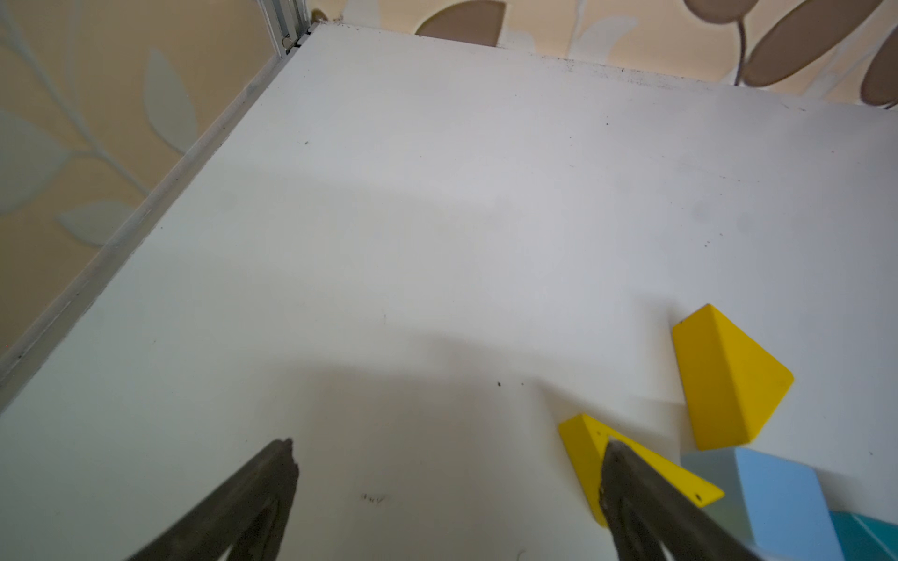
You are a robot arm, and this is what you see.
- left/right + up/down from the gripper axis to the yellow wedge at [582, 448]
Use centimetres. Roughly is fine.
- Move the gripper 5 centimetres right and 3 centimetres down.
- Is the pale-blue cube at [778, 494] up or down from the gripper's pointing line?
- It's down.
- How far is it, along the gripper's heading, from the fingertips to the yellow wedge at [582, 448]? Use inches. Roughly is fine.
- 1 inch.
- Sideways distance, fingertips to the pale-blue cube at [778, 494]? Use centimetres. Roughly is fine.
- 12 centimetres right.
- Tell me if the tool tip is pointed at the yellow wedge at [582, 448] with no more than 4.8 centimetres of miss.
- No.
